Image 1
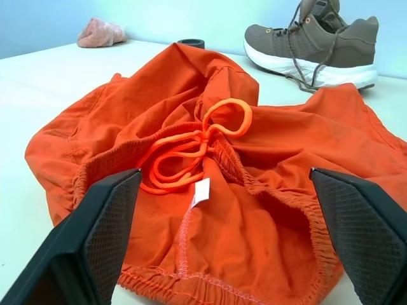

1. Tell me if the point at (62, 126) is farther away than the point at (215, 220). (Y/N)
Y
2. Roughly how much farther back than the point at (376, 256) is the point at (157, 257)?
0.079 metres
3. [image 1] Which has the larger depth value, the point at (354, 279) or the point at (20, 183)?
the point at (20, 183)
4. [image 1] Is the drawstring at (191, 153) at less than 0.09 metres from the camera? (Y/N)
N
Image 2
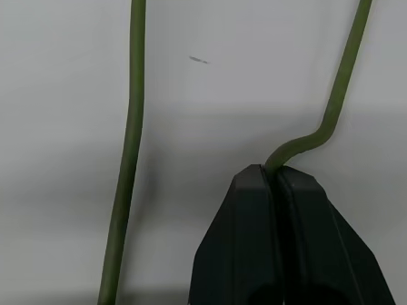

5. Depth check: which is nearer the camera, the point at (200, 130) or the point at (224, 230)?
the point at (224, 230)
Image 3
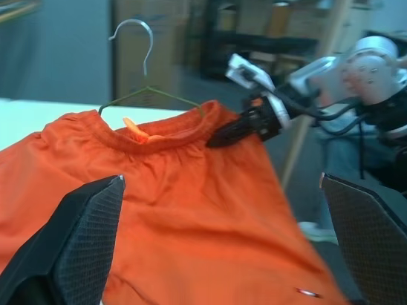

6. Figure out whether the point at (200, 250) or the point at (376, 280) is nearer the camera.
the point at (376, 280)
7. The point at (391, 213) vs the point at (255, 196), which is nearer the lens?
the point at (391, 213)
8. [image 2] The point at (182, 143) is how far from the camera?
0.100 metres
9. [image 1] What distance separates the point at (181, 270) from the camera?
0.129 metres
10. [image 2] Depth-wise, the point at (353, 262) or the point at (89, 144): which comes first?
the point at (353, 262)
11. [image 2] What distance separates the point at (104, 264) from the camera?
0.089 metres
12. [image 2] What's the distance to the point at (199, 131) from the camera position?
0.101 metres
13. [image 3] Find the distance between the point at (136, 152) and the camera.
0.392 metres
